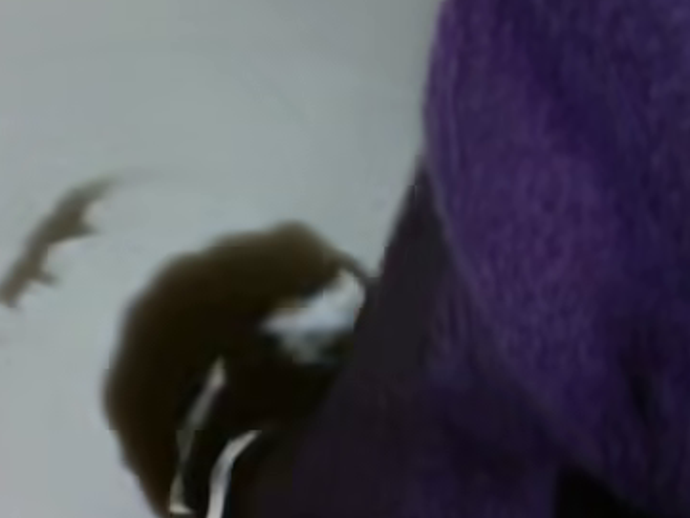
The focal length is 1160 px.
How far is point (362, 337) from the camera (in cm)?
14.6
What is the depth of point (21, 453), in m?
0.159
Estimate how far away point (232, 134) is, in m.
0.152
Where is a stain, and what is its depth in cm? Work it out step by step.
Position in the image: (67, 224)
Edge pixels: (6, 304), (103, 178)
Size in pixels = sqrt((103 - 6)^2 + (304 - 178)^2) = 159 px
Real size: about 2.2 cm
Distance from the camera = focal length * real size / size in pixels = 1160 * 2.2 / 159 = 16.1 cm
